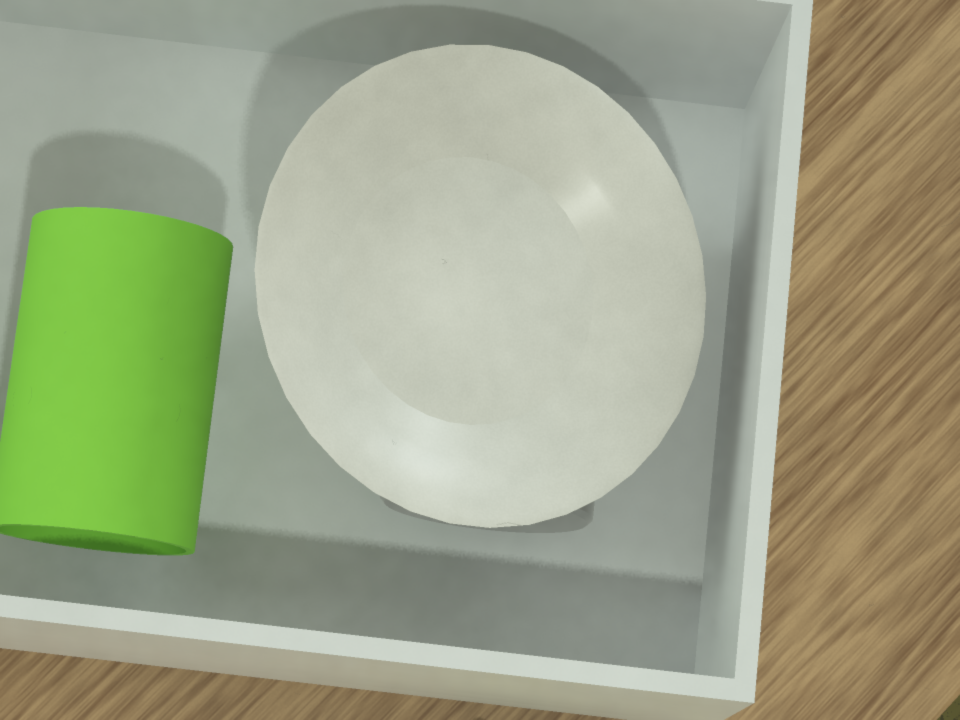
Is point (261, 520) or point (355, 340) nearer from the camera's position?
point (355, 340)

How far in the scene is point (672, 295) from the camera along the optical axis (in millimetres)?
874

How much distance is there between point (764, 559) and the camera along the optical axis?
826 millimetres

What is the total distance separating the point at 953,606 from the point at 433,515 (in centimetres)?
24.0

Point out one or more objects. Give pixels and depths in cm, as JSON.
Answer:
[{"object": "mug", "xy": [113, 381], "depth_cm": 83.8}]

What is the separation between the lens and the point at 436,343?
0.850 meters

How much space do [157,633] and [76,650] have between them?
0.101 meters

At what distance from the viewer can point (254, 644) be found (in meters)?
0.812

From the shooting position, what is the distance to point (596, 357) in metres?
0.871

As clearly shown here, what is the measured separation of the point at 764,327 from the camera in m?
0.845

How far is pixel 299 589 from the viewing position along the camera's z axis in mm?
934

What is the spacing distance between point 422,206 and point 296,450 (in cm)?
13.9

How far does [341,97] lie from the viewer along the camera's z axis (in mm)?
828

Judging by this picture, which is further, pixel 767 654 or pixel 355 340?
pixel 767 654

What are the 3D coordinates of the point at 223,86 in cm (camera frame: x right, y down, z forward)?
(-10.5, -11.1, 97.9)

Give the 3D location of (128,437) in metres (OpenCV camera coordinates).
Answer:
(-0.122, 0.027, 0.836)

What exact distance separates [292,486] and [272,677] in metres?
0.075

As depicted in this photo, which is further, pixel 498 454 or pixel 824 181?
pixel 824 181
